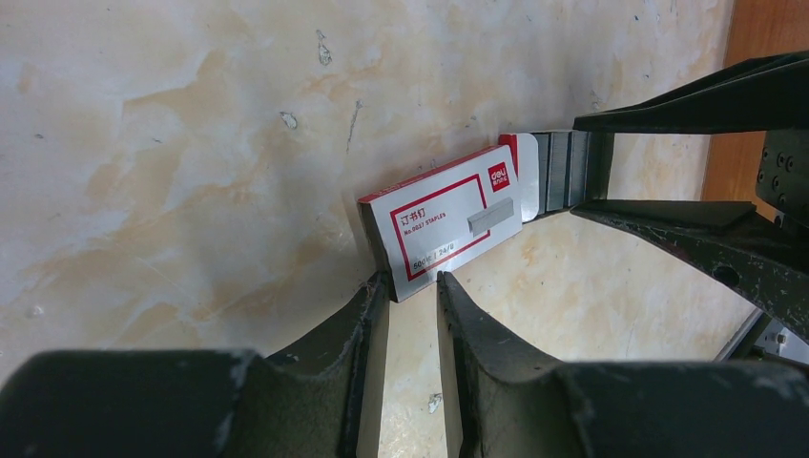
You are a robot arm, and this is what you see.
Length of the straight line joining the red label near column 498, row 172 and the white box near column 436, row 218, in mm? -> ~35 millimetres
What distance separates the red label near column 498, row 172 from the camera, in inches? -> ~6.5 inches
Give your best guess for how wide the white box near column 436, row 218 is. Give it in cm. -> ~3.9 centimetres
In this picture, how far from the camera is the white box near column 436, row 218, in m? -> ~0.151 metres
